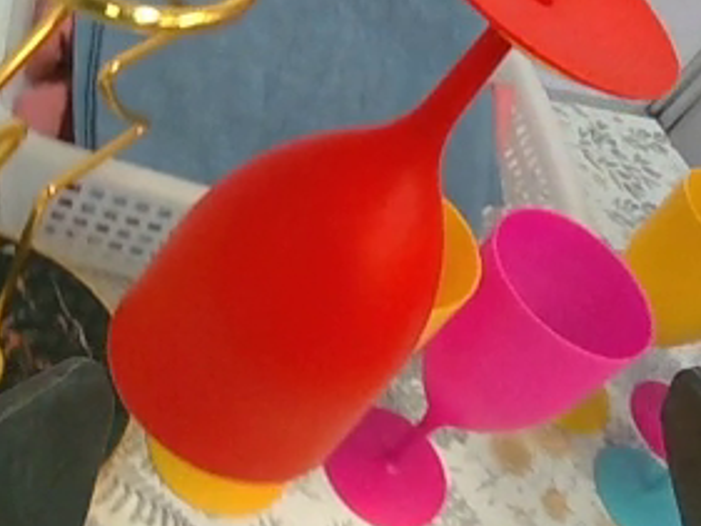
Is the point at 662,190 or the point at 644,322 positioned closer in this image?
the point at 644,322

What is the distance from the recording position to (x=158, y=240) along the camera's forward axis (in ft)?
1.53

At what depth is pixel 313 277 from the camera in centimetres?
25.0

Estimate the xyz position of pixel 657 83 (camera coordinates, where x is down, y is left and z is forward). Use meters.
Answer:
(-0.040, -0.068, 0.210)

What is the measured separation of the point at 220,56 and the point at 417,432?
234 millimetres

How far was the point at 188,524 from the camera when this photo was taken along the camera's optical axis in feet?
1.45

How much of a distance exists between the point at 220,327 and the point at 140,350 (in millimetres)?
33

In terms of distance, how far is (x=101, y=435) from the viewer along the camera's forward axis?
153 mm

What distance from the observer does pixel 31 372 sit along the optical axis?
42.9 cm

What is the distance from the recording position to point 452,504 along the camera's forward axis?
52.3 centimetres

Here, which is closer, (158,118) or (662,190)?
(158,118)

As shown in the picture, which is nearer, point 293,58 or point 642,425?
point 293,58

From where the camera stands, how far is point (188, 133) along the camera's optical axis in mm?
534

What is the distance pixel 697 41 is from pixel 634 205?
0.24m

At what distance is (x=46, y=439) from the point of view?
0.13 meters

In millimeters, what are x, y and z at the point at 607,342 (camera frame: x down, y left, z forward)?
(36, -115, 428)

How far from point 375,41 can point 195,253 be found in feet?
1.11
